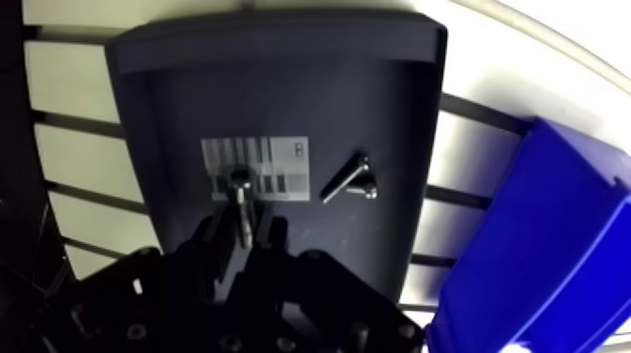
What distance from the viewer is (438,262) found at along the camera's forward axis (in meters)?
0.221

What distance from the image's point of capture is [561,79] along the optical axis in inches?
5.70

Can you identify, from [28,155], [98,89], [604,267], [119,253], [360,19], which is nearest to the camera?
[360,19]

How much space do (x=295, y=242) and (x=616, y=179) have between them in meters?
0.162

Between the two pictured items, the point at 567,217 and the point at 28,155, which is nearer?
the point at 567,217

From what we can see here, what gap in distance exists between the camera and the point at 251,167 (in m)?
0.169

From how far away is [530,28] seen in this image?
136mm

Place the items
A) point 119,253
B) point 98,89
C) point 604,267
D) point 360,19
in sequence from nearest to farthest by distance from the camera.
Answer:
point 360,19, point 98,89, point 604,267, point 119,253

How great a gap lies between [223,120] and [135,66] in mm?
49

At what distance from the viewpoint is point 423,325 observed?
0.259m

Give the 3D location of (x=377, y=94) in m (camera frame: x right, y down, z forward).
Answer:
(0.028, -0.039, 0.149)

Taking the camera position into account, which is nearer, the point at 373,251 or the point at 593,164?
the point at 593,164

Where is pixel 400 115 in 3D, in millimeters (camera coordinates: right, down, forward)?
(39, -31, 153)

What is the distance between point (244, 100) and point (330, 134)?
4.1 cm

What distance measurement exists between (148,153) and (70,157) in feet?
0.236

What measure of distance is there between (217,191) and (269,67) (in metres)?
0.070

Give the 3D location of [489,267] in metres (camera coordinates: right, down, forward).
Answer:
(0.098, 0.045, 0.177)

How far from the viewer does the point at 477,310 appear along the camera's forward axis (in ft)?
0.586

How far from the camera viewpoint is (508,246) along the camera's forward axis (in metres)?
0.164

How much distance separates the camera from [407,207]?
0.165 metres

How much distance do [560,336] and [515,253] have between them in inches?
4.48

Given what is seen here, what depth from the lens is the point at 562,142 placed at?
13.5cm

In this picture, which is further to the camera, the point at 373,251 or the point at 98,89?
the point at 373,251
